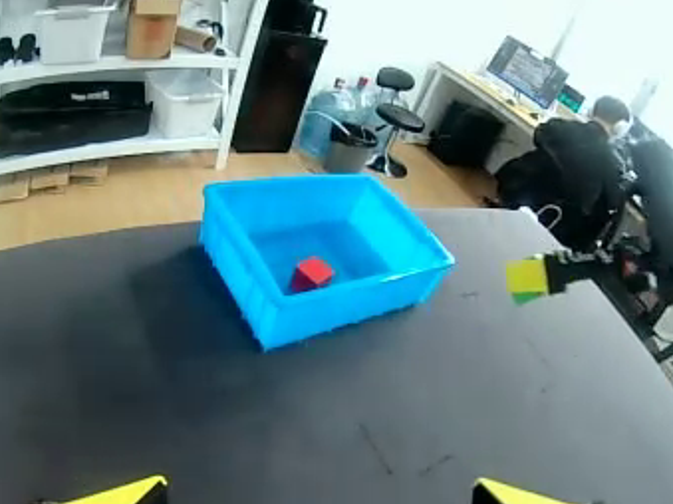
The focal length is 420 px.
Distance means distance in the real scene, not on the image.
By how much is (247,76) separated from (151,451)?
1929 mm

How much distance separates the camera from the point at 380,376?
382mm

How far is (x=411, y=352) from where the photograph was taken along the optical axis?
419 millimetres

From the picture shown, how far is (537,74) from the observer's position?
2.499 meters

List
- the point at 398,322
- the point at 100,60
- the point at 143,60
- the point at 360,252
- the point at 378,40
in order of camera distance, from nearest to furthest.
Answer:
the point at 398,322, the point at 360,252, the point at 100,60, the point at 143,60, the point at 378,40

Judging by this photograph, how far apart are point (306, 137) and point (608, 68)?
250.3cm

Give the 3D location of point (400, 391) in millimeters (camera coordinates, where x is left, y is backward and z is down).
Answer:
(-61, -374, 130)

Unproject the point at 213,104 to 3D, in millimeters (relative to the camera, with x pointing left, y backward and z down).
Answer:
(535, -1749, -684)

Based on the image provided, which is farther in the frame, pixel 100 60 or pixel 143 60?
pixel 143 60

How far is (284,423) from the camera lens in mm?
311

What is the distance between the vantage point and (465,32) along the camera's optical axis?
2534 millimetres

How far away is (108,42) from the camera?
4.430 ft

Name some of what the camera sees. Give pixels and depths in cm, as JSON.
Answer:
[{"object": "box", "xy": [270, 314], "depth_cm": 33.2}]

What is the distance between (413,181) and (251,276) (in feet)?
7.489

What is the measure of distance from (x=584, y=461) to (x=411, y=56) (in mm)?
2601

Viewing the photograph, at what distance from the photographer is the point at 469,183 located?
2.877m

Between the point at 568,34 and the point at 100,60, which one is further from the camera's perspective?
the point at 568,34

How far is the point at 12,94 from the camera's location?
4.252ft
